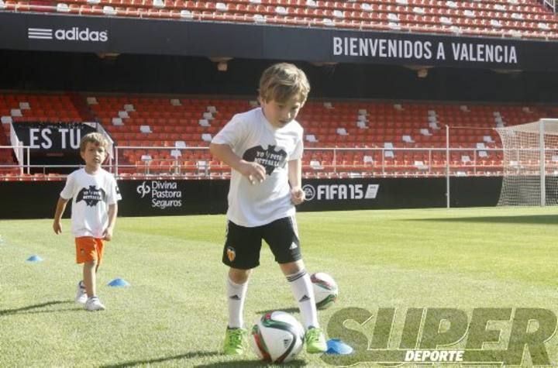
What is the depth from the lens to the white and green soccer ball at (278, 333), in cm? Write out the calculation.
Edges: (251, 334), (304, 334)
Real span across the line of sight: about 27.2 cm
Span in the image = 304 - 251 = 53 px
Focal length: about 890 px
Distance from the camera = focal length * real span / span in the image = 890 * 27.2 / 53 = 456.8 cm
